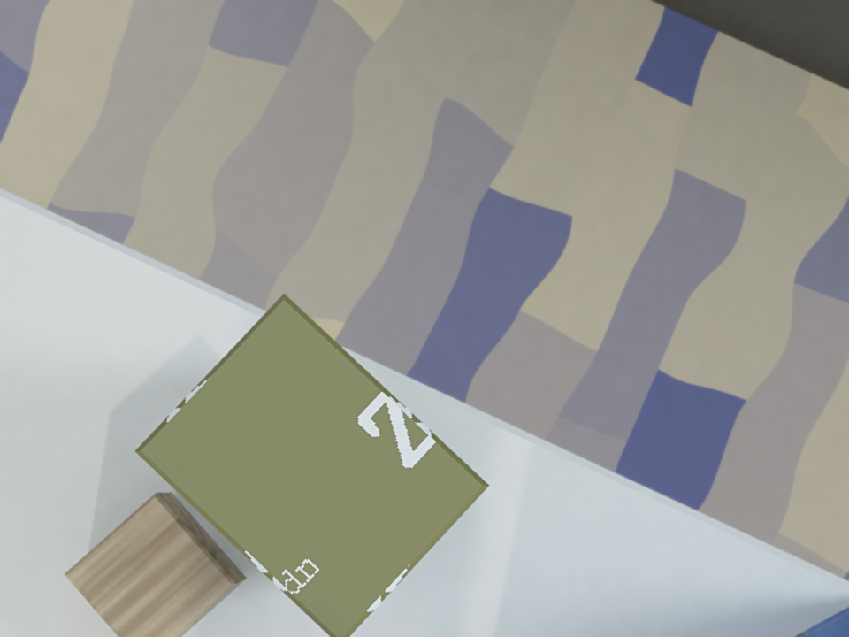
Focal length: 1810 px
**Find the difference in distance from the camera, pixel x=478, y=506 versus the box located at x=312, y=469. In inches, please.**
About 7.3 in

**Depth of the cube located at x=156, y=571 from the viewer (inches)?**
About 17.0 in

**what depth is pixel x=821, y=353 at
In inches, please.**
About 48.0 in

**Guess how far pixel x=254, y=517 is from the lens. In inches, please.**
About 10.9 in

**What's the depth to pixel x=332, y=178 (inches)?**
About 48.4 in

